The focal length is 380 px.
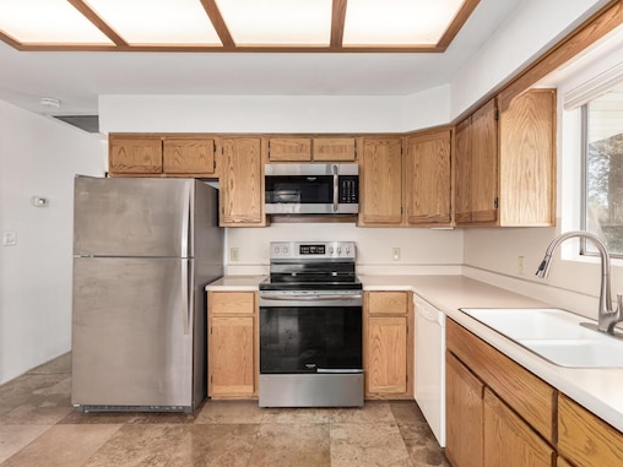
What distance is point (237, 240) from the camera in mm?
3401

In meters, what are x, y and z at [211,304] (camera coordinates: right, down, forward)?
(-0.74, 0.53, 2.84)

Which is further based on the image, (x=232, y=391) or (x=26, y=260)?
(x=26, y=260)

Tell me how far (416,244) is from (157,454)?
2464 millimetres

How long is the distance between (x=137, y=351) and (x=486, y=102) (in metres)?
2.82

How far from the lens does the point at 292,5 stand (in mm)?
1826

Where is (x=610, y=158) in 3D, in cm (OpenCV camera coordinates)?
(144, -36, 180)

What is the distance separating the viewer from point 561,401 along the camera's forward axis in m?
1.06

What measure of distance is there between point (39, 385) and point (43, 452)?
3.81 feet

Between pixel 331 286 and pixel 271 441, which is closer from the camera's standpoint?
pixel 271 441

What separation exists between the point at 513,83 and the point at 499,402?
5.19ft

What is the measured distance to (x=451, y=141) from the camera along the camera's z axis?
2.87 meters

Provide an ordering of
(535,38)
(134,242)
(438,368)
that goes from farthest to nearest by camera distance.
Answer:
(134,242)
(438,368)
(535,38)

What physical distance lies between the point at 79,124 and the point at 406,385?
4.12 metres

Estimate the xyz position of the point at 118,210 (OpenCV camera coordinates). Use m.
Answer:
(-1.34, -0.16, 2.70)

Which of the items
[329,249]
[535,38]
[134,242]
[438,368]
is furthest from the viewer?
[329,249]

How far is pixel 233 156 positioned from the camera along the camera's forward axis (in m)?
3.12

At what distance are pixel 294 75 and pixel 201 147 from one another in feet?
3.24

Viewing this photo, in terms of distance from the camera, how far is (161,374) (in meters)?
2.67

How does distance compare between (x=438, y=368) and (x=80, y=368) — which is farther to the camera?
(x=80, y=368)

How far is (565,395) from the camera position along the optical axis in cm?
104

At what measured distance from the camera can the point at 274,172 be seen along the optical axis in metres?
3.04

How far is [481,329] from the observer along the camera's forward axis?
158cm
